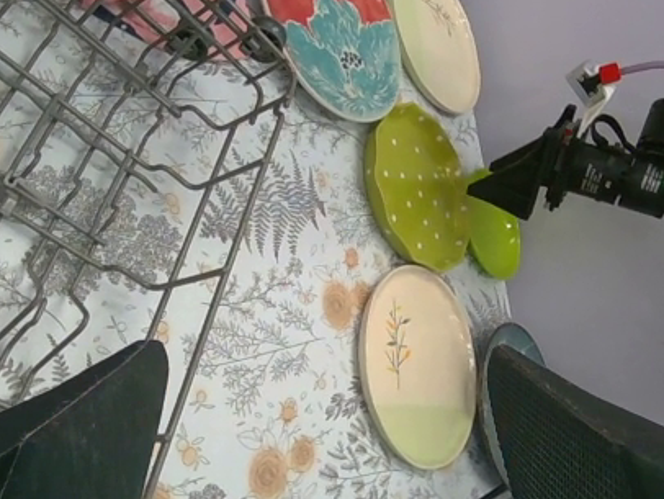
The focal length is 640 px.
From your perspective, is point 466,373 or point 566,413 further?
point 466,373

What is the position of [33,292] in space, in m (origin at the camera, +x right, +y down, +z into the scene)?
(-0.178, 0.026, 0.379)

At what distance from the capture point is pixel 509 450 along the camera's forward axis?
0.416ft

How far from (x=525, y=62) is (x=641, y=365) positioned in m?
0.45

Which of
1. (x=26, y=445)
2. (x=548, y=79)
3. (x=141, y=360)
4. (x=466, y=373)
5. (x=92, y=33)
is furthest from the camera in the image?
(x=548, y=79)

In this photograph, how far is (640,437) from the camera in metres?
0.09

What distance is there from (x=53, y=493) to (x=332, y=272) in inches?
20.24

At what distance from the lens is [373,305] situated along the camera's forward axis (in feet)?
2.08

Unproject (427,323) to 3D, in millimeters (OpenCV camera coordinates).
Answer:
(105, 81, 700)

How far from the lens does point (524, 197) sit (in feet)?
2.29

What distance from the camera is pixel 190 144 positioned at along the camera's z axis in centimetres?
50.1

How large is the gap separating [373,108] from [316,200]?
13.5 cm

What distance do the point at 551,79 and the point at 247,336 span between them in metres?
0.62

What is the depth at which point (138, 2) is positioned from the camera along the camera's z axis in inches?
16.99

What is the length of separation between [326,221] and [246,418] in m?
0.21

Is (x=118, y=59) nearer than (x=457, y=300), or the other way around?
(x=118, y=59)

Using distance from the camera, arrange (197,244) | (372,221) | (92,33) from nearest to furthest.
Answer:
(92,33)
(197,244)
(372,221)

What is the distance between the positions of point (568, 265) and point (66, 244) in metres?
0.69

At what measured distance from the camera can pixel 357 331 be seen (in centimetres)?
61.3

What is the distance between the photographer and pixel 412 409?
0.64 m

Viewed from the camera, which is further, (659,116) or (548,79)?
(548,79)

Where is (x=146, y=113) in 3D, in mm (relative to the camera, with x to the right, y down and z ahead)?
(-136, -99, 473)

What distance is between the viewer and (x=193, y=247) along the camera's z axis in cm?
48.3
